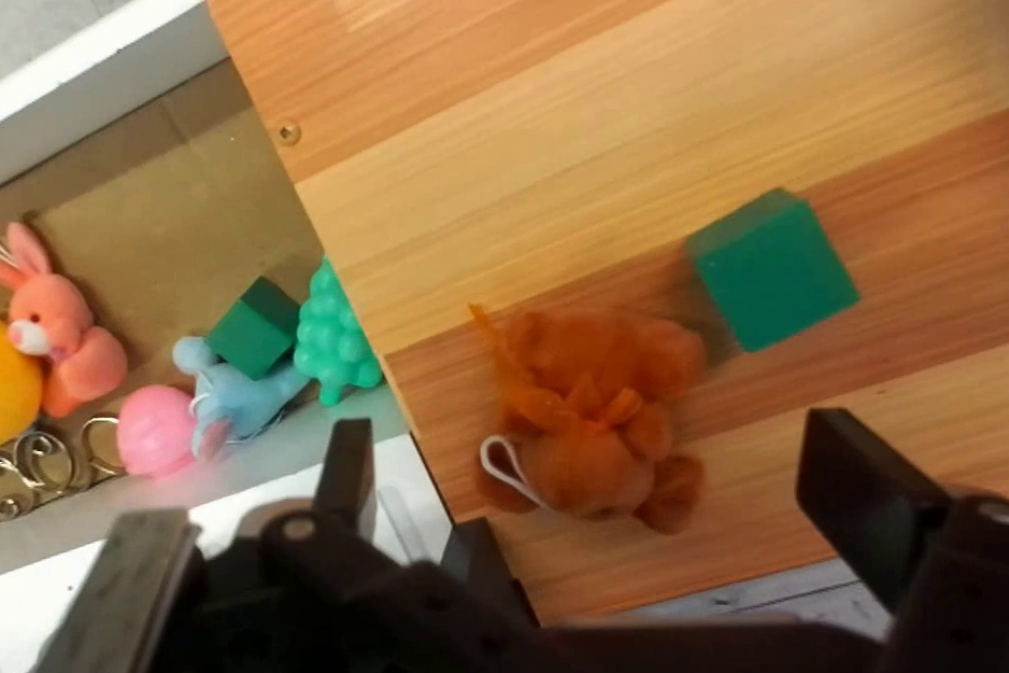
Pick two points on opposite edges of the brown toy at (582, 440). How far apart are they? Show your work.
True size ~ 5.5 cm
Edge pixels: (578, 516), (591, 313)
Size in the image = sqrt((591 - 578)**2 + (516 - 313)**2) = 203 px
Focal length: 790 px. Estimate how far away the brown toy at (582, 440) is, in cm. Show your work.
Distance from the camera = focal length * true size / size in the image = 790 * 5.5 / 203 = 21.4 cm
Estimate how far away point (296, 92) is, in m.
0.227
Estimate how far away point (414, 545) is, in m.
0.263
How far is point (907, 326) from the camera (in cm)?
21.1
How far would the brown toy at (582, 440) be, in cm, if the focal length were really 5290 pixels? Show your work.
Distance from the camera = focal length * true size / size in the image = 5290 * 5.5 / 203 = 143.3 cm
